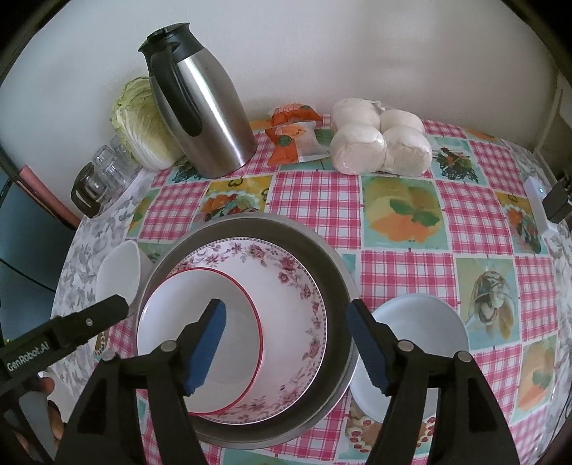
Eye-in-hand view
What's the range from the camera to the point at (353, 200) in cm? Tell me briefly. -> 27.0 cm.
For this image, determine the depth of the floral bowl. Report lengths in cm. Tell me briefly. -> 20.2 cm from the camera.
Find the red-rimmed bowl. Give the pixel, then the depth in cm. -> (237, 346), 19.2 cm
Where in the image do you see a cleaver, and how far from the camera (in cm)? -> I can't see the cleaver here.
